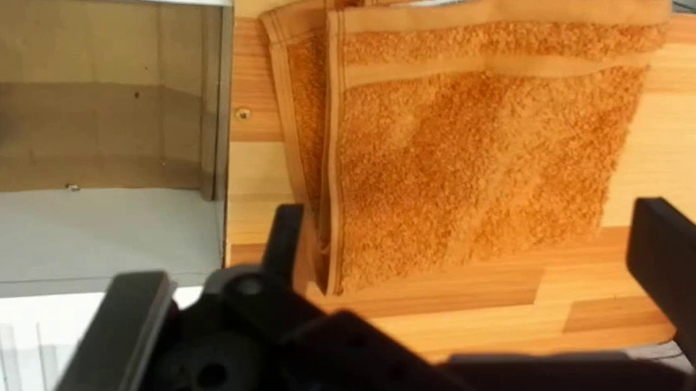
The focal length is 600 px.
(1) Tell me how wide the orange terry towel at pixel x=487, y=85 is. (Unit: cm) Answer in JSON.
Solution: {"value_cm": 16.8}
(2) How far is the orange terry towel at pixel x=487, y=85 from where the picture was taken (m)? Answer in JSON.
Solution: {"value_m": 0.292}
